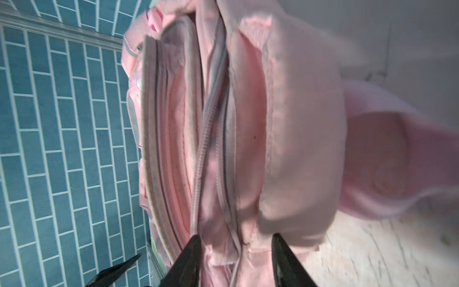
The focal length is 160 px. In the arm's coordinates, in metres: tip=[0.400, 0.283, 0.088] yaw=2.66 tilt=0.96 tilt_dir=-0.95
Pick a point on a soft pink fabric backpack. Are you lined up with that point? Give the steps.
Soft pink fabric backpack: at (352, 153)
Where the gripper would land if lowered straight down: (243, 236)
Gap right in the picture ≈ 0.037 m
Gap up in the picture ≈ 0.048 m
Picture right, in the arm's axes = (cos(yaw), sin(yaw)) = (cos(2.66), sin(2.66)) = (-0.886, 0.463)
Picture up, in the arm's axes = (-sin(yaw), cos(yaw)) = (-0.463, -0.886)
Move = gap right * picture right + gap up * picture up = 0.037 * (-0.886, 0.463) + 0.048 * (-0.463, -0.886) = (-0.055, -0.025) m
Goal = tip + move = (0.400, 0.283) + (-0.055, -0.025) = (0.345, 0.258) m
Distance to move = sqrt((-0.055)^2 + (-0.025)^2) = 0.060 m
Lined up (within 0.02 m)? 0.060 >= 0.02, so no
